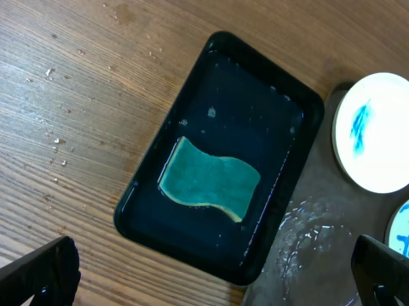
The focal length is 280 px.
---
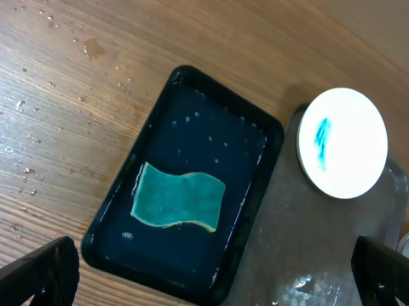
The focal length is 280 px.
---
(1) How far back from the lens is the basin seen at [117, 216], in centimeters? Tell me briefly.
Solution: It's about 34.6 centimeters away.
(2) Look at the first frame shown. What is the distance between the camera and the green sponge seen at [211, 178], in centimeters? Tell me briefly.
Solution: It's roughly 32.6 centimeters from the lens.
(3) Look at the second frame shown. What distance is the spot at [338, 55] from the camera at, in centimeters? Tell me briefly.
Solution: It's 51.8 centimeters away.
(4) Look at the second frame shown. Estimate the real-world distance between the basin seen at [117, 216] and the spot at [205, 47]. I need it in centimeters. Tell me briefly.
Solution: They're about 27.7 centimeters apart.
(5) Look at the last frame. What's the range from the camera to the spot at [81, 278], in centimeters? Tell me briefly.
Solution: 32.6 centimeters from the camera.
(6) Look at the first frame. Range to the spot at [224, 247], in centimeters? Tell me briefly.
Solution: 35.5 centimeters or so.
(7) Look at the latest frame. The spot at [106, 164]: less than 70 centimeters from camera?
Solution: yes
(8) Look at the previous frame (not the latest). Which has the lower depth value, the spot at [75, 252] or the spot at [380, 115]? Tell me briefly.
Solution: The spot at [75, 252] is nearer.
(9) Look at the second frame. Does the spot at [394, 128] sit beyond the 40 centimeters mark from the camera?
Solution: yes
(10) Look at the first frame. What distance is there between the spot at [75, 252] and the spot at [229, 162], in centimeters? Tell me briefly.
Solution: It comes to 24.9 centimeters.
